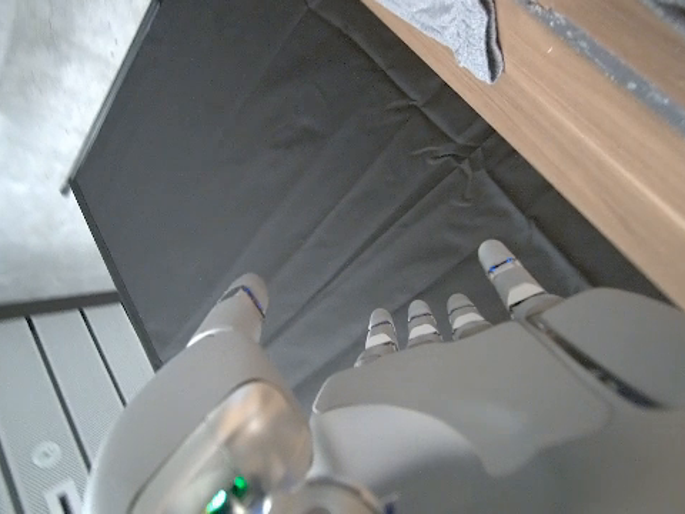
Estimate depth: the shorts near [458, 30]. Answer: 30.9 centimeters
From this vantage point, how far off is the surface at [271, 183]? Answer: 61.4 centimeters
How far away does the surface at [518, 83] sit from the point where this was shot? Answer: 32.3 centimeters
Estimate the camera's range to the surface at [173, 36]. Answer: 72.9 centimeters
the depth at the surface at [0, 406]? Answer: 97.0 centimeters
